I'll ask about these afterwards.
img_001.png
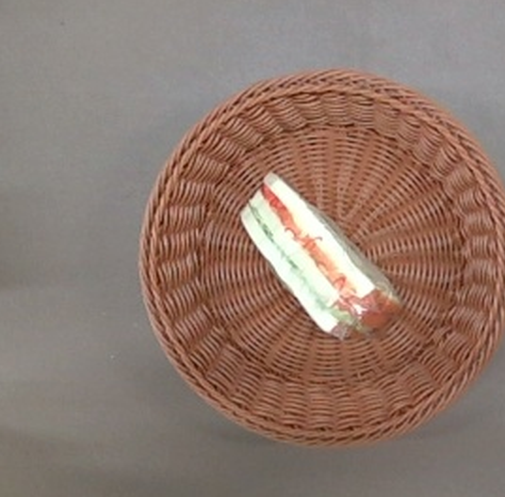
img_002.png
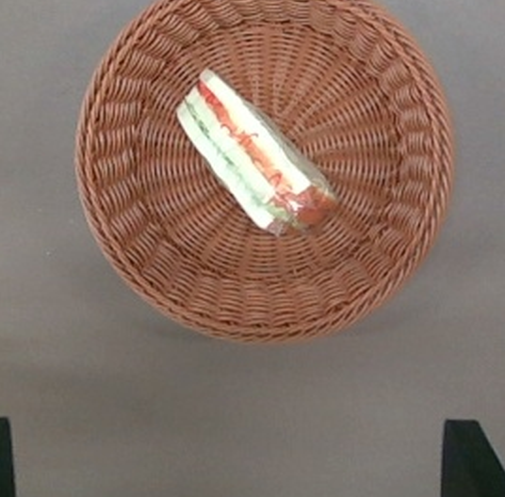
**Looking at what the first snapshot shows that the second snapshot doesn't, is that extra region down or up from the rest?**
Up

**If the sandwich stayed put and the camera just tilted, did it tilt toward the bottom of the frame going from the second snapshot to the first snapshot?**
No

